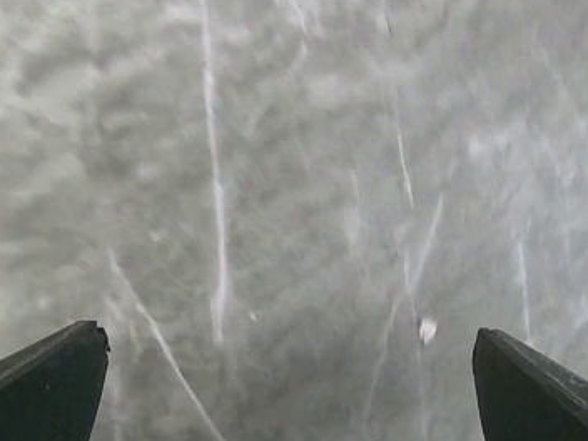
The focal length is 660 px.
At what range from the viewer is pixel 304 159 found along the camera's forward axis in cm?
25.1

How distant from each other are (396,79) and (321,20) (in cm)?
3.8

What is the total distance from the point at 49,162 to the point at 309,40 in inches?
4.29

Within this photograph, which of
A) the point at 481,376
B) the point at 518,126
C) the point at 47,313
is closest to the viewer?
the point at 481,376

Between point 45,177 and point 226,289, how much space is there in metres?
0.072

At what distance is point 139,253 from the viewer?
0.745 ft

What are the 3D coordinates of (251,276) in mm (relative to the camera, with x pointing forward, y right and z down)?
(237, -15, 20)

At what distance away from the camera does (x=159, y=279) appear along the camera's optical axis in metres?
0.227

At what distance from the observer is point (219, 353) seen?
228mm

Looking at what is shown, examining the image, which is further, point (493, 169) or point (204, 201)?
point (493, 169)

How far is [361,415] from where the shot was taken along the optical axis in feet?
0.783

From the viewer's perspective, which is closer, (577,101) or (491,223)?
(491,223)

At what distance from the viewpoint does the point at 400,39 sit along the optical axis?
274 mm

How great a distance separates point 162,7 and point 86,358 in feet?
0.503

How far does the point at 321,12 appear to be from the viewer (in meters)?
0.266

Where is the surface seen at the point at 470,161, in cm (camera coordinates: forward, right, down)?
(27.3, 7.4, -2.5)

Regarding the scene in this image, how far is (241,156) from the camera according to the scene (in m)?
0.244

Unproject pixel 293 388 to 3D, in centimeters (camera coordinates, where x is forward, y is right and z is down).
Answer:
(23.3, 0.0, 6.1)

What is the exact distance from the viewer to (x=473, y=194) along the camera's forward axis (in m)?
0.270

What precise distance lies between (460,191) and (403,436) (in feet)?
0.332

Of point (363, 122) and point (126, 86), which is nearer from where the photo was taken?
point (126, 86)

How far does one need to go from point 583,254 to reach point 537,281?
0.093 ft

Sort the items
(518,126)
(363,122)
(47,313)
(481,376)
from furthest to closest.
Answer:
(518,126) > (363,122) > (47,313) > (481,376)
